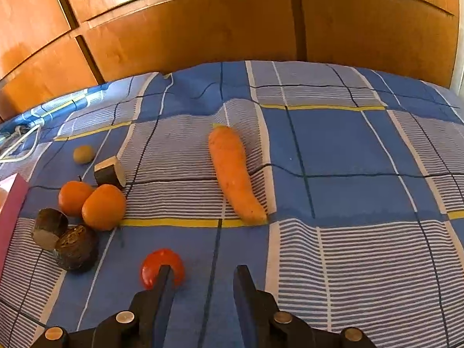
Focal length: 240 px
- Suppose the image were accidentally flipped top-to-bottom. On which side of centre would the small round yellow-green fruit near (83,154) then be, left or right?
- left
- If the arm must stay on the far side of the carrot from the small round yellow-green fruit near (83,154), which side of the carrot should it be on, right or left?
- right
